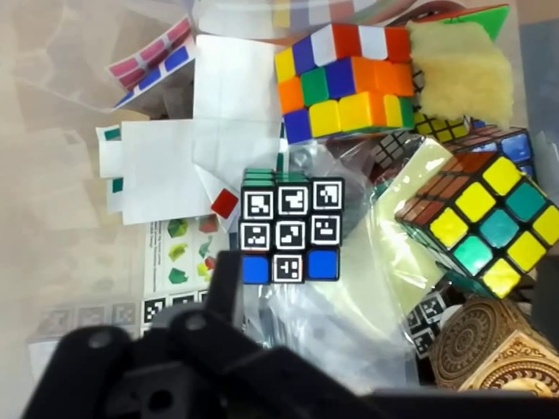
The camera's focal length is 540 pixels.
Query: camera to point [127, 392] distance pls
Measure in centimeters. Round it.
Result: 11 cm
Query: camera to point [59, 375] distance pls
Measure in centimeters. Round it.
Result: 10 cm
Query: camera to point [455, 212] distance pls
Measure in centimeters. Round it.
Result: 26 cm
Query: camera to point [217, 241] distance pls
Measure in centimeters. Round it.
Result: 33 cm
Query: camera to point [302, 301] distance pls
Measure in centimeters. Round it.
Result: 31 cm
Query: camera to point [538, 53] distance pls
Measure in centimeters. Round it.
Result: 35 cm
